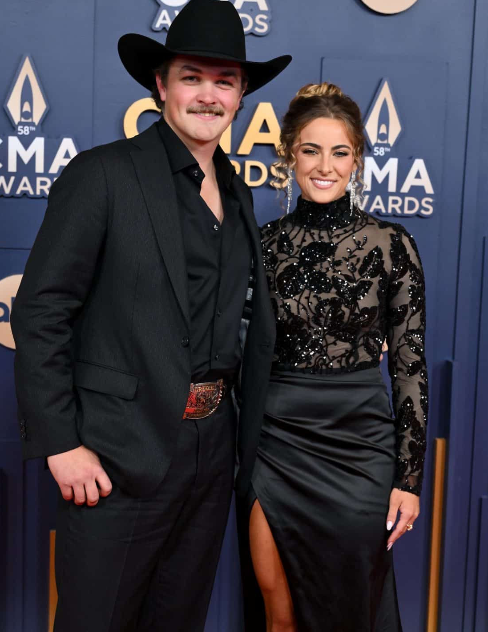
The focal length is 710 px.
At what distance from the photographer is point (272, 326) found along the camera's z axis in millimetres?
1734

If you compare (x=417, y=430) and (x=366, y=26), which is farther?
(x=366, y=26)

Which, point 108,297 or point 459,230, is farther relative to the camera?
point 459,230

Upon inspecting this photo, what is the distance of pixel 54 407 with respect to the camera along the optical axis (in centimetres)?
145

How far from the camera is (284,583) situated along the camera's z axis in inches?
72.6

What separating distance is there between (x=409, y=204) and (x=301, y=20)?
727 millimetres

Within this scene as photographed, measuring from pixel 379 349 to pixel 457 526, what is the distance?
114cm

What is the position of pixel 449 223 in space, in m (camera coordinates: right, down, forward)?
(0.73, -0.33, 2.54)

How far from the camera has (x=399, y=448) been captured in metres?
1.80

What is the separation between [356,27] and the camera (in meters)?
2.42

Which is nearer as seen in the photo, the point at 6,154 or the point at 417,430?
the point at 417,430

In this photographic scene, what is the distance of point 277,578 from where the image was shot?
183 cm

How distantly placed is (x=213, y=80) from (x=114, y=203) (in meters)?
0.40

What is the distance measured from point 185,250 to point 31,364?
41cm

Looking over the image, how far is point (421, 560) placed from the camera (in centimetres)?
265

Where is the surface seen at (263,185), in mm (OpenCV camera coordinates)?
(68, -453, 2459)

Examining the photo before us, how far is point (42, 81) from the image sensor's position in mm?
2328

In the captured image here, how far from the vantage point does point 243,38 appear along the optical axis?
1.70 m

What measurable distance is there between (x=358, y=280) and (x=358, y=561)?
697mm

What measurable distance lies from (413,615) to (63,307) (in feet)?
6.32

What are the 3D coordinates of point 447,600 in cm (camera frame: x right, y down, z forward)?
(75, 105, 264)
